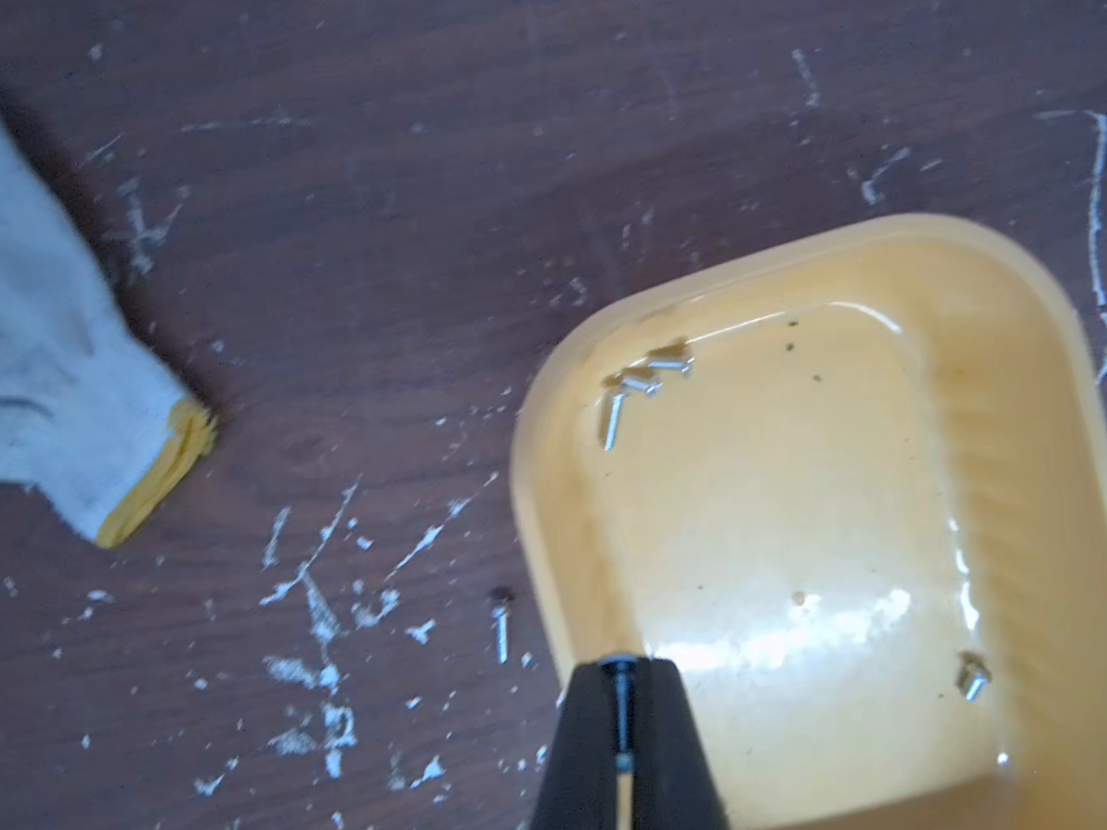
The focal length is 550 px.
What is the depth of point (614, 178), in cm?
21.4
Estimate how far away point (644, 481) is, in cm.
22.0
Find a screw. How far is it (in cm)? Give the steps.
Location: (616, 395)
Opposite edges: (604, 449), (617, 388)
Size in the image = √((617 - 604)² + (449 - 388)²) = 62 px
Physical size ≈ 2.3 cm
Depth = focal length × physical size / size in the image = 550 × 2.3 / 62 = 20.4 cm
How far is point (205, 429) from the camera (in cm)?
21.8
